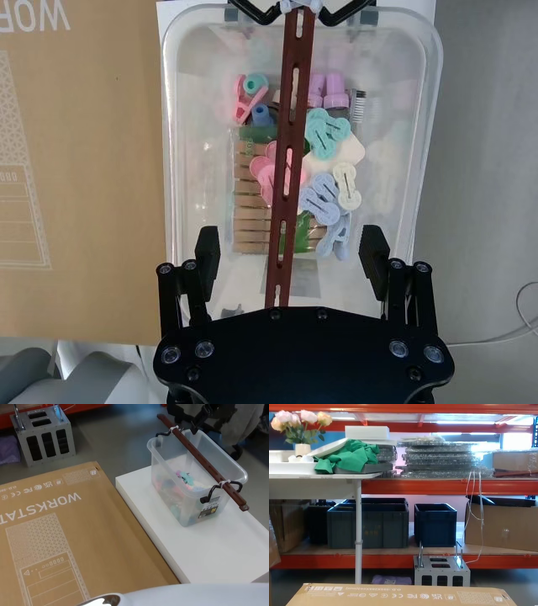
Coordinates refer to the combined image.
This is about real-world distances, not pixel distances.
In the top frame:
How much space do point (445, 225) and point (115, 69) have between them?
0.939 metres

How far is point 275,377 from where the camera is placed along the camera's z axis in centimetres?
10.1

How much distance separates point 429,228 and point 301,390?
3.295 ft

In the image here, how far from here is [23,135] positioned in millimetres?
455

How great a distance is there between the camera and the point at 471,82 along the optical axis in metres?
0.844

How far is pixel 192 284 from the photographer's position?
0.485ft

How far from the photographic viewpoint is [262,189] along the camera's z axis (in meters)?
0.368

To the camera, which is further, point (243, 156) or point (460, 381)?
point (460, 381)

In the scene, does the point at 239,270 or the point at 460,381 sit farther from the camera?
the point at 460,381

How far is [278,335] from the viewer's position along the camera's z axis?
0.115 m

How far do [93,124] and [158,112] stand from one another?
94mm

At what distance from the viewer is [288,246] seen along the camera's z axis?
0.753ft

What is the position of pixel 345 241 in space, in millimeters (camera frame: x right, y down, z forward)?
(93, 47, 390)

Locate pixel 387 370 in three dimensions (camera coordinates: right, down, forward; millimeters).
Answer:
(37, 53, 102)

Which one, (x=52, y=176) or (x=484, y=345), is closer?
(x=52, y=176)

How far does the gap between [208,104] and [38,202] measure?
0.307m

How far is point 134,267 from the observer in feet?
1.631
